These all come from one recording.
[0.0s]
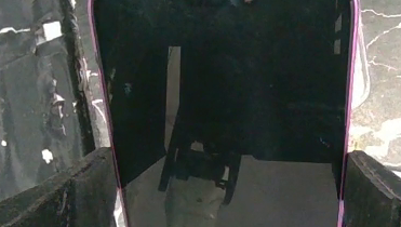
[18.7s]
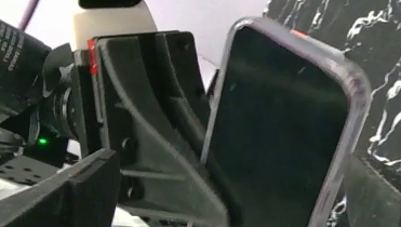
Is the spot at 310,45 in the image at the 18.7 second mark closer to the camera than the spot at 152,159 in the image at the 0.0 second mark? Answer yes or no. no
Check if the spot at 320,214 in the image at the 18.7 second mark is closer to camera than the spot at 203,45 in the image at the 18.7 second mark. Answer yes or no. yes
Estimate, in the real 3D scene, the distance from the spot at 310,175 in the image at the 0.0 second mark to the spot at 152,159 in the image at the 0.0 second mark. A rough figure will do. around 0.05 m
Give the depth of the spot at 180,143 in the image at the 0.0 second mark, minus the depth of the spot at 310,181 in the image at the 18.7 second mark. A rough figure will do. -0.05 m
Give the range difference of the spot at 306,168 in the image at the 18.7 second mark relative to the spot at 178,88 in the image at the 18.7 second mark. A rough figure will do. around -0.09 m
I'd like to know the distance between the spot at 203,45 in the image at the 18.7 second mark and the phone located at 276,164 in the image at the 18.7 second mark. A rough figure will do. around 0.59 m
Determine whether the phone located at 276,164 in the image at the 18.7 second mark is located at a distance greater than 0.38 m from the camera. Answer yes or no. no
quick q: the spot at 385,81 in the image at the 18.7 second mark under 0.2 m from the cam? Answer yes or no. no
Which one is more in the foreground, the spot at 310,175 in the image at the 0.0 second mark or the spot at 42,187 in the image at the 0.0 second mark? the spot at 42,187 in the image at the 0.0 second mark
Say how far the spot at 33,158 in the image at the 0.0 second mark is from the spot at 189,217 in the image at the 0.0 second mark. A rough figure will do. around 0.17 m
